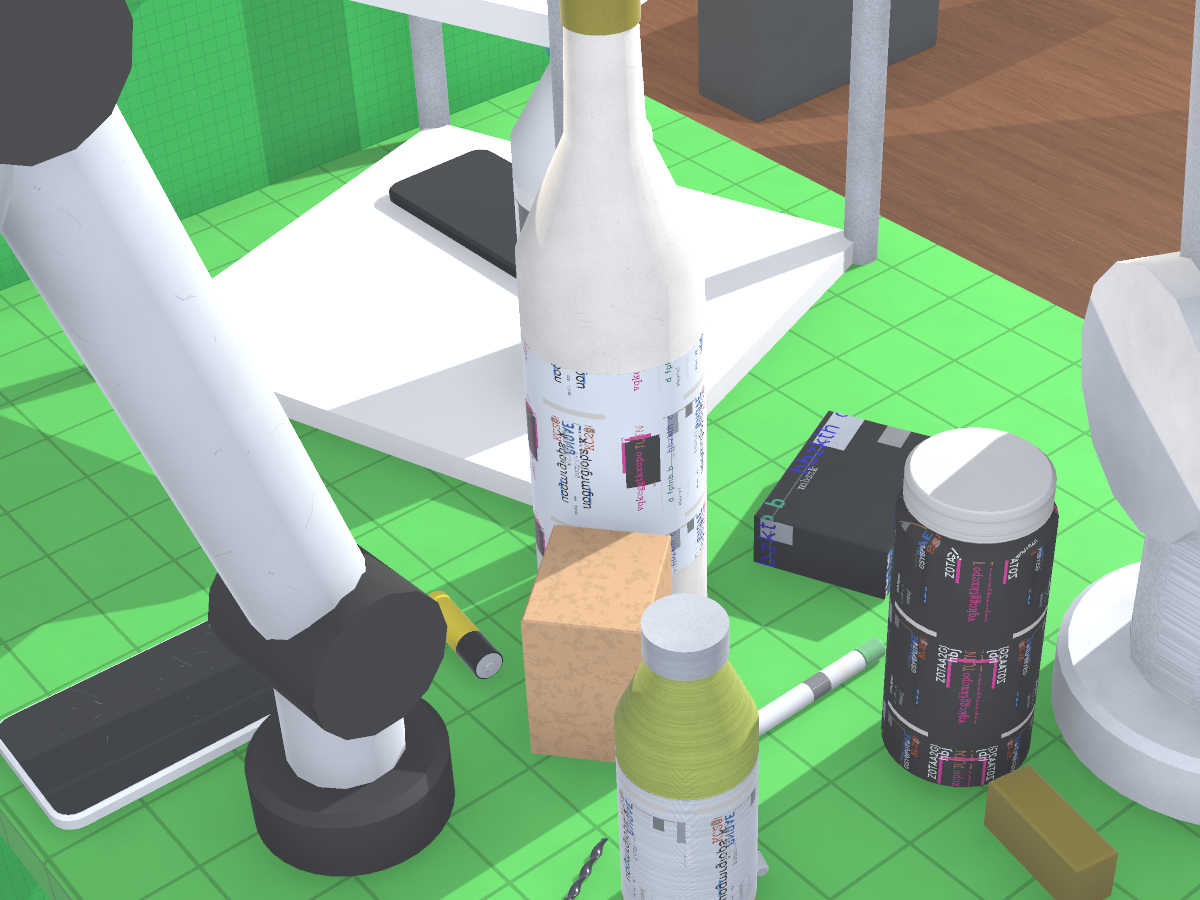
- Quick sanity check: the bottle @ <614, 312> more than 40 inches out from the camera?
- No.
- What is the true 3D distance from the jar @ <968, 605> to the bottle @ <614, 312>? Report lengths in inches.
- ~6.9 inches.
- Give me the depth of the jar @ <968, 605>. Report lengths in inches.
- ~29.3 inches.
- Where along the depth axis is the box @ <838, 505>, counting from the camera? Report lengths in inches.
- ~36.0 inches.
- What's the depth of pixel <534, 76> in this frame? Report lengths in inches.
- ~52.6 inches.
- Report the depth value at pixel <287, 33>. Report lengths in inches.
- ~47.0 inches.
